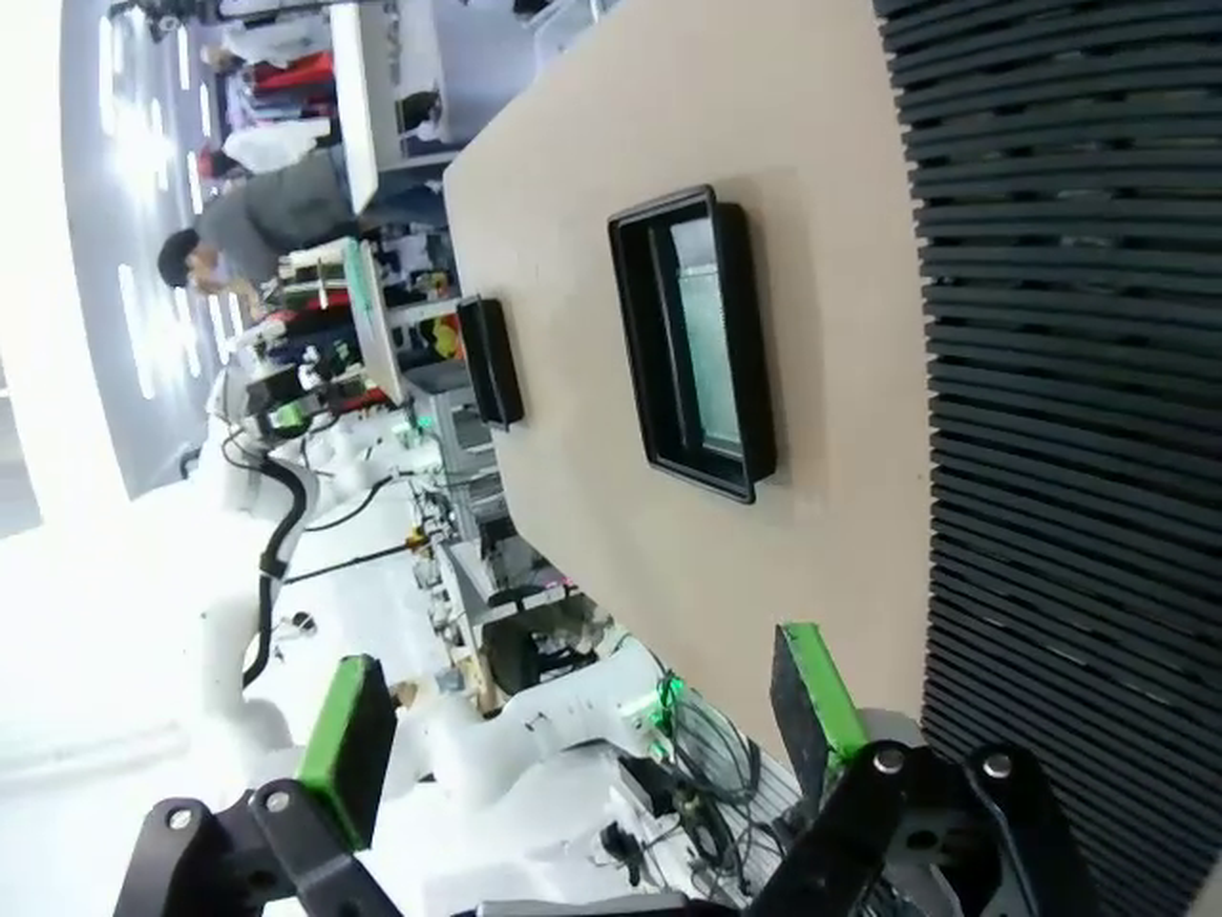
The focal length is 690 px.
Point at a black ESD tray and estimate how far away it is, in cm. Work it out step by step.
Location: (680, 247)
Endpoints: (673, 195), (719, 491)
Size in pixels = sqrt((719 - 673)^2 + (491 - 195)^2) = 300 px
Real size ≈ 19.2 cm
Distance from the camera = focal length * real size / size in pixels = 690 * 19.2 / 300 = 44.2 cm
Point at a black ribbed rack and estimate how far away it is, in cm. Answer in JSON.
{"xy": [1062, 123], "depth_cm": 17.3}
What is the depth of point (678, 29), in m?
0.377
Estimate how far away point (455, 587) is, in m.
2.662
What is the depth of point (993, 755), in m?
0.092
